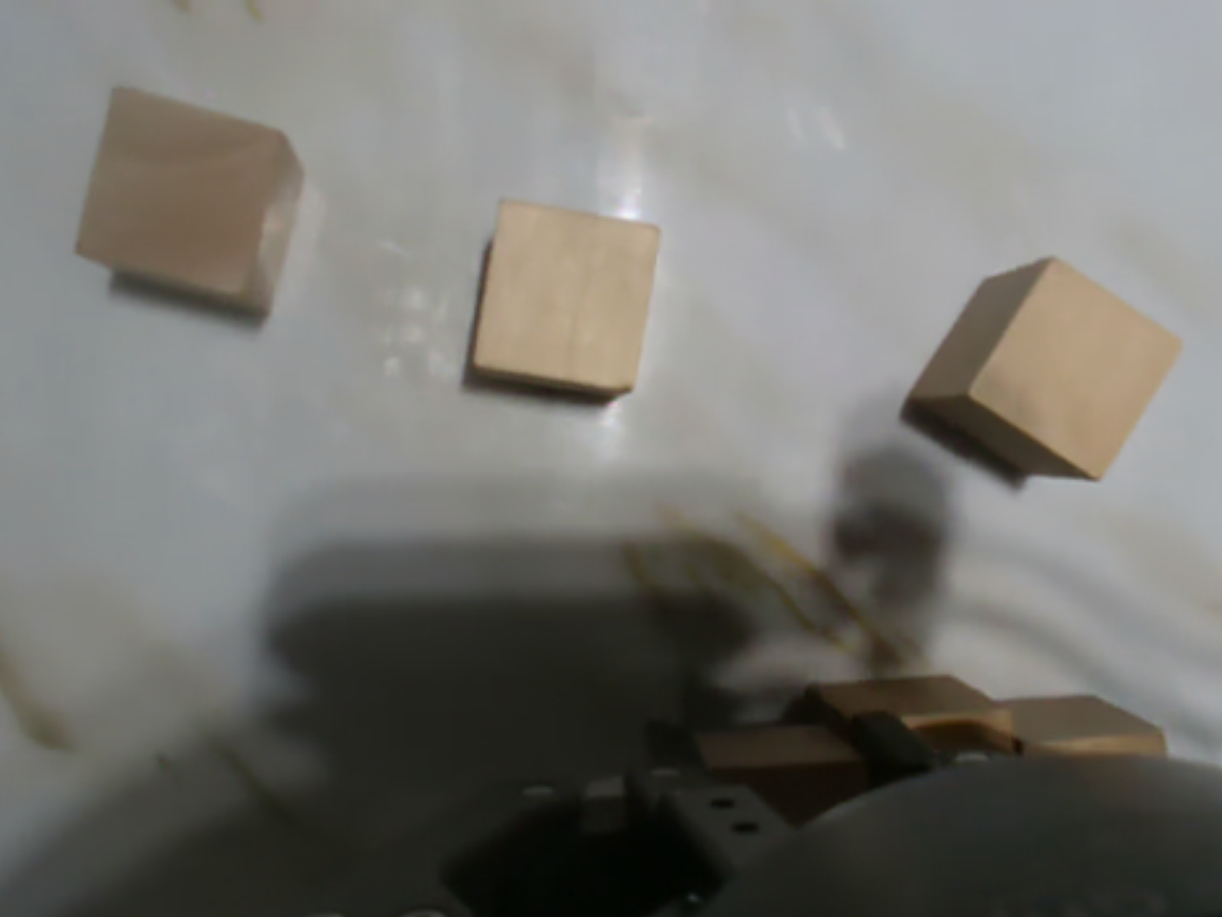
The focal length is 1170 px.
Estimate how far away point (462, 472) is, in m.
0.237
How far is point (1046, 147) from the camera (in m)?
0.243
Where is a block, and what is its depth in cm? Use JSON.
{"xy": [1038, 381], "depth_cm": 21.4}
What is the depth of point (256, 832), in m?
0.236
